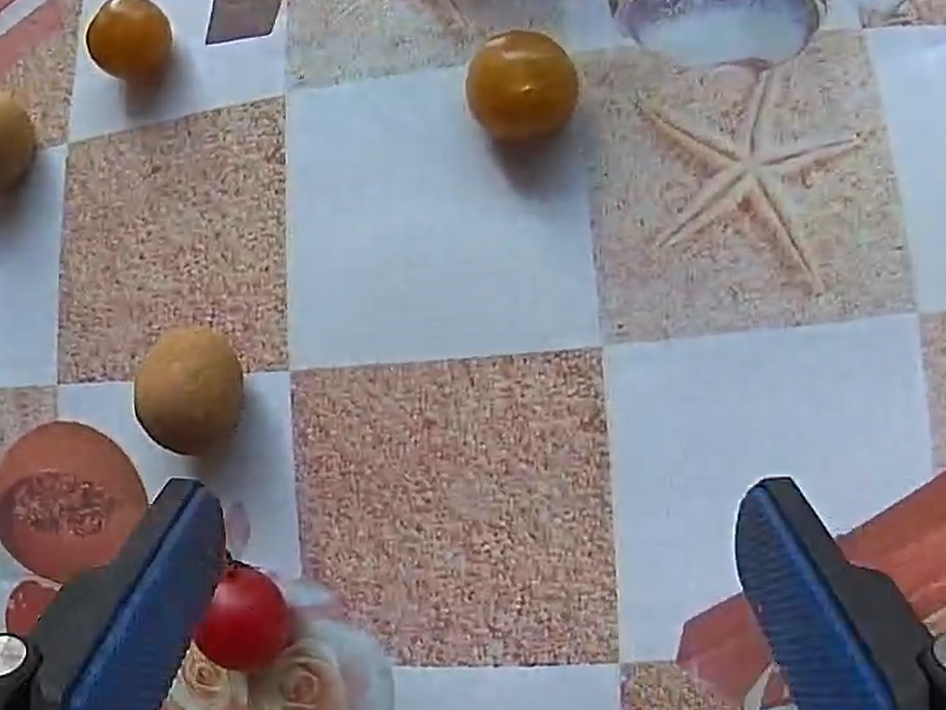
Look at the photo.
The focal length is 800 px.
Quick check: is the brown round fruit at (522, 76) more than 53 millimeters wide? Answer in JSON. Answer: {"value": false}
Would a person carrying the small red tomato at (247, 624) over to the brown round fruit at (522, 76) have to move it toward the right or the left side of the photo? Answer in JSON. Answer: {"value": "right"}
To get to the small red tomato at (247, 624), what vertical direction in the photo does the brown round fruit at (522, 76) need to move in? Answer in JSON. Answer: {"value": "down"}
